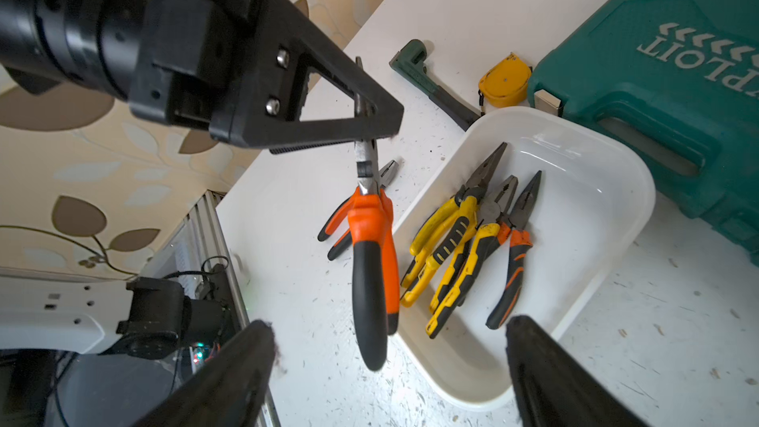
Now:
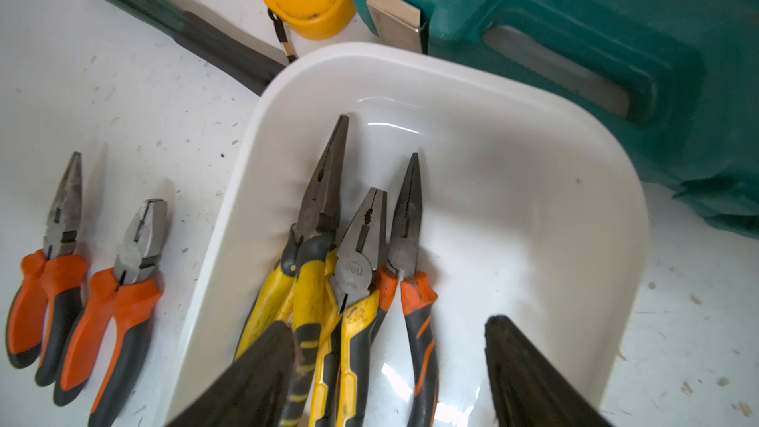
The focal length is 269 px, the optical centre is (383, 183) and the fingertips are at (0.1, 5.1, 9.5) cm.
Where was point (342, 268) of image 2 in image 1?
[484, 207]
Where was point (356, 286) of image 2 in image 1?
[489, 217]
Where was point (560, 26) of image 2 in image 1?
[644, 120]
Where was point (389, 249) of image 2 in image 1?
[510, 214]
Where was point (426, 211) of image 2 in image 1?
[538, 202]
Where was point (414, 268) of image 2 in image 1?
[522, 226]
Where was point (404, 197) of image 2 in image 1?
[527, 190]
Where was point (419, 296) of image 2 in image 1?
[521, 238]
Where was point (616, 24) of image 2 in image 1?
[673, 122]
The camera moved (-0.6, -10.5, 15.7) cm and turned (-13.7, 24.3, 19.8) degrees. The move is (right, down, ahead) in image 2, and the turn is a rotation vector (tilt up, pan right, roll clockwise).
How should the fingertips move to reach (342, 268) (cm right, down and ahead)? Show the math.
Same point in image 1: (484, 207)
Lens distortion: small
Without the rotation = (484, 207) rotated by (13.7, -24.3, -19.8) degrees = (359, 128)
Parallax in y = 128 - 268 = -140 px
Pixels from centre = 128 - 183 = -55 px
Depth = (focal length × move down - pixels from centre × move ahead) / parallax = (269 × (-10.5) - (-55) × 15.7) / (-140) = (-2824.5 - (-863.5)) / (-140) = -1961 / (-140) = 14.0 cm
Right of the camera ≈ -2.2 cm
Down from the camera ≈ 4.1 cm
From the fingertips = (right, down, depth) - fingertips = (-2.2, 4.1, 14.0) - (0.1, 5.1, 9.5) = (-2.3, -1.0, 4.5) cm
Between the fingers? no
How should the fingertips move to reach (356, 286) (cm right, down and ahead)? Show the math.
Same point in image 1: (489, 217)
Lens distortion: small
Without the rotation = (489, 217) rotated by (13.7, -24.3, -19.8) degrees = (366, 136)
Parallax in y = 136 - 286 = -150 px
Pixels from centre = 136 - 183 = -47 px
Depth = (focal length × move down - pixels from centre × move ahead) / parallax = (269 × (-10.5) - (-47) × 15.7) / (-150) = (-2824.5 - (-737.9)) / (-150) = -2086.6 / (-150) = 13.9 cm
Right of the camera ≈ -1.4 cm
Down from the camera ≈ 5.0 cm
From the fingertips = (right, down, depth) - fingertips = (-1.4, 5.0, 13.9) - (0.1, 5.1, 9.5) = (-1.5, -0.1, 4.4) cm
Between the fingers? no
